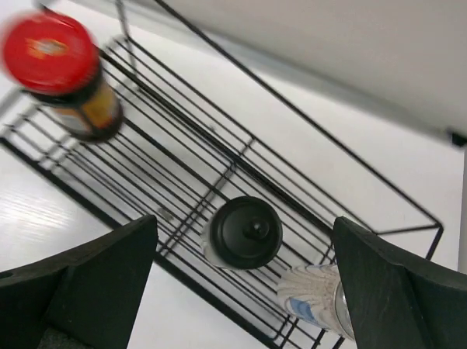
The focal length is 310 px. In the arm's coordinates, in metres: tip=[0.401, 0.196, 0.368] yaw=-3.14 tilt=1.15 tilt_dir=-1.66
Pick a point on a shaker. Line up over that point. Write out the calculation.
Shaker: at (244, 233)
Spot straight below the gripper: (222, 241)
Offset right in the picture ≈ 0.017 m
Offset up in the picture ≈ 0.006 m
Picture right, in the arm's axes = (cos(yaw), sin(yaw)) = (cos(-3.14), sin(-3.14)) = (-1.000, -0.002)
Picture up, in the arm's axes = (-sin(yaw), cos(yaw)) = (0.002, -1.000)
Move = offset right × picture right + offset up × picture up = 0.017 × (-1.000, -0.002) + 0.006 × (0.002, -1.000) = (-0.017, -0.006) m
New position = tip + move = (0.401, 0.196) + (-0.017, -0.006) = (0.384, 0.190) m
Length of the move = √((-0.017)² + (-0.006)²) = 0.018 m
Lined up to begin with (within 0.02 m)? 0.018 < 0.02, so yes
